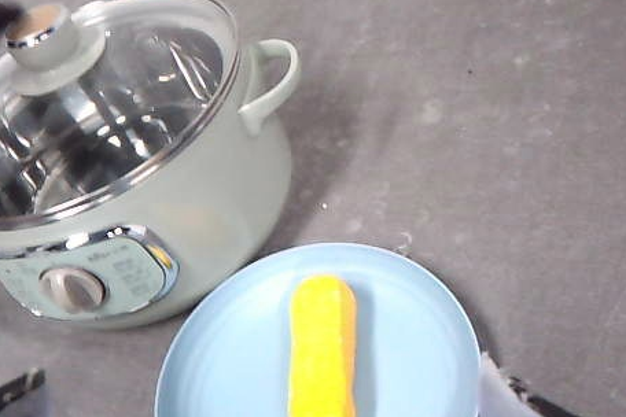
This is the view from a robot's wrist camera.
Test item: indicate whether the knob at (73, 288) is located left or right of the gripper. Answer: Left
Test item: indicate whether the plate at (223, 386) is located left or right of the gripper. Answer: Left
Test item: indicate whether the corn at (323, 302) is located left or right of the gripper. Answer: Right
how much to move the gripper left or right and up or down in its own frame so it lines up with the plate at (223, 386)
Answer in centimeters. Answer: Left 3.0 cm, then down 15.1 cm
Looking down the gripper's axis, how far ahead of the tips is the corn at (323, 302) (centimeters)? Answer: 23.3 cm
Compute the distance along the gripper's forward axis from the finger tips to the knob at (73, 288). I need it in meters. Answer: 0.240 m
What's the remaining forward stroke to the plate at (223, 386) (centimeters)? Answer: 24.0 cm
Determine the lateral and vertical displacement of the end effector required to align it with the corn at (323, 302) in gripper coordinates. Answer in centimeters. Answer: Right 3.4 cm, then down 8.7 cm
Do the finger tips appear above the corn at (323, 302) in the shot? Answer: No
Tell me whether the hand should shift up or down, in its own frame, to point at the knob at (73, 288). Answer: Down
